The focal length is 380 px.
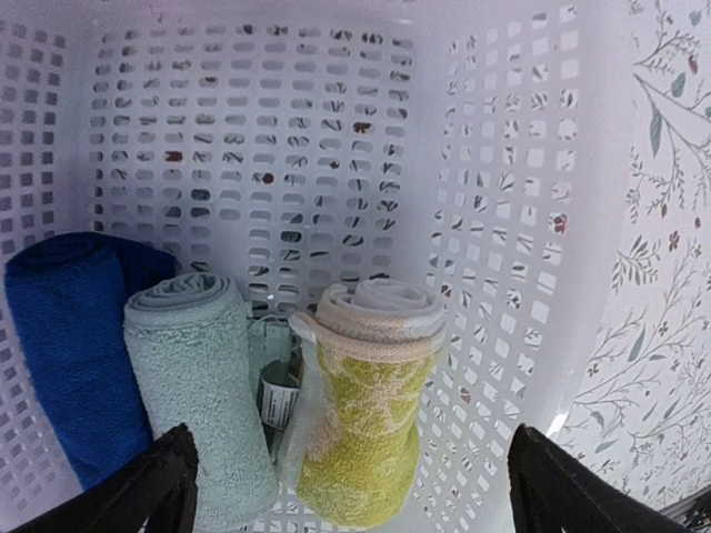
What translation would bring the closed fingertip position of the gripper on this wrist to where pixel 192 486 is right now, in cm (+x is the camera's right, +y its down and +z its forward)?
(-4.5, 1.2, -0.6)

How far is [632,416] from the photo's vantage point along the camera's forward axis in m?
0.275

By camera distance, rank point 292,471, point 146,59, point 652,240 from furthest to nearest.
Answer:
1. point 652,240
2. point 292,471
3. point 146,59

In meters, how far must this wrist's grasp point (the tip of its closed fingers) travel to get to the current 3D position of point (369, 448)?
0.065

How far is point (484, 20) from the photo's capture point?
5.26 inches

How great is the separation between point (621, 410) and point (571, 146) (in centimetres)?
29.5

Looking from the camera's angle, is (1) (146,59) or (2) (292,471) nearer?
(1) (146,59)

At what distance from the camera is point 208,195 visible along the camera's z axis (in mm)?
183

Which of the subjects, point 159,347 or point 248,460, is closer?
point 159,347

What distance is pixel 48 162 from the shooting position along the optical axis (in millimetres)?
149

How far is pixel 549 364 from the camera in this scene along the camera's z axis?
0.118 metres

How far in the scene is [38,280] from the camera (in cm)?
12.1

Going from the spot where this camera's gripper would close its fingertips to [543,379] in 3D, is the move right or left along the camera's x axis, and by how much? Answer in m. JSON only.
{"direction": "right", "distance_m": 0.069}

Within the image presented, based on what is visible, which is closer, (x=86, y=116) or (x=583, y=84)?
(x=583, y=84)

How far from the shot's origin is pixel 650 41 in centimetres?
18.5

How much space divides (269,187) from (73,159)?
0.113 m

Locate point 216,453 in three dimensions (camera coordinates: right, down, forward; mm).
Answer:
(-63, 89, 152)

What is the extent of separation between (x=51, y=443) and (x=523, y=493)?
22.2 cm

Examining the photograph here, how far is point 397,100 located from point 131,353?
174mm

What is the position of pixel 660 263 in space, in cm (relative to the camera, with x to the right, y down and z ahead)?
(24.4, 0.2, 23.2)

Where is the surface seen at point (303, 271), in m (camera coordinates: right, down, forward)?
(-0.025, 0.005, 0.199)

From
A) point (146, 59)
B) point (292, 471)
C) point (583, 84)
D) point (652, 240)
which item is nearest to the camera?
point (583, 84)

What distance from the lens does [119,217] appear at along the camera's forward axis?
17.7 centimetres

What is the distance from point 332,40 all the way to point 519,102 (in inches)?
3.93

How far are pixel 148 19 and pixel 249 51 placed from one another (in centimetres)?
6.2

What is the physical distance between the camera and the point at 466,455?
0.156 m

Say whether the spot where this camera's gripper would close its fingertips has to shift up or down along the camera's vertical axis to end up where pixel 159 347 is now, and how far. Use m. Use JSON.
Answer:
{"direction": "up", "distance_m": 0.018}
